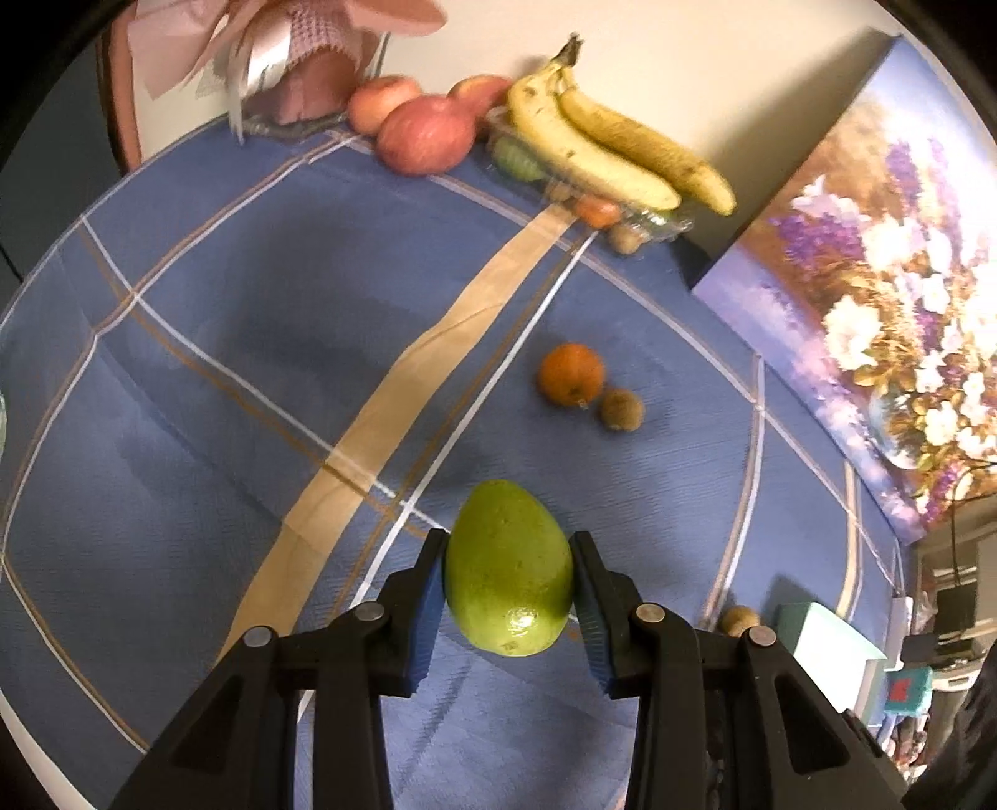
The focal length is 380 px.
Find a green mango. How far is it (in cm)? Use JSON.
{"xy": [506, 566], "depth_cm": 8.8}
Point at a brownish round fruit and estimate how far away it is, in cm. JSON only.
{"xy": [621, 412], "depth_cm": 20.7}
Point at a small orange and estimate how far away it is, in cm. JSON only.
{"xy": [572, 372], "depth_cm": 19.2}
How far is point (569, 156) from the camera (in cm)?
22.6
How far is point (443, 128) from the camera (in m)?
0.211
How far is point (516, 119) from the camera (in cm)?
22.0
